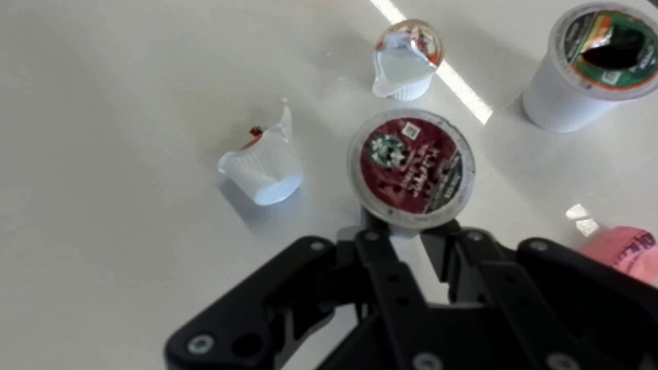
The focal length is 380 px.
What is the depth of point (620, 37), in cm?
16.3
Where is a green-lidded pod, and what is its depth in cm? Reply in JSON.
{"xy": [565, 97], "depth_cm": 17.0}
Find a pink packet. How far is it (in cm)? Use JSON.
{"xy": [625, 252], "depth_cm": 16.8}
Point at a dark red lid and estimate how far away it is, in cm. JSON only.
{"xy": [411, 164], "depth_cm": 14.1}
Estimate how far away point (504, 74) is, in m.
0.213
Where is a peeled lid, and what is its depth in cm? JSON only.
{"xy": [409, 65], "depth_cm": 18.0}
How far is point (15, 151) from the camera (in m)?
0.218
